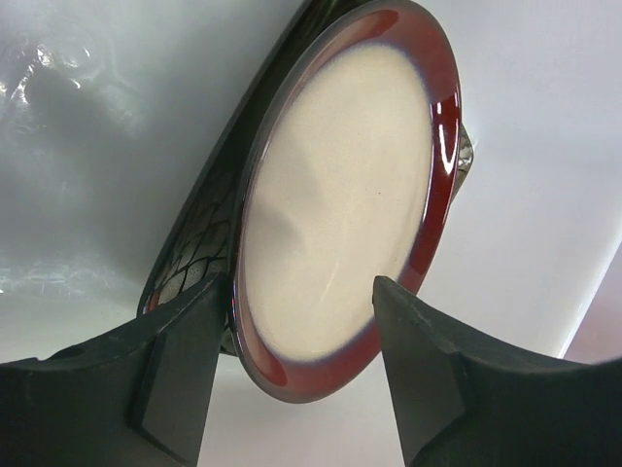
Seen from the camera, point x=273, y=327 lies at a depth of 20.1 centimetres.
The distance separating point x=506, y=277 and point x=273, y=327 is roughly 21.2 centimetres.
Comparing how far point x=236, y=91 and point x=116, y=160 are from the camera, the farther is point x=236, y=91.
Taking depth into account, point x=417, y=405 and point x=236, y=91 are 14.2 centimetres apart.
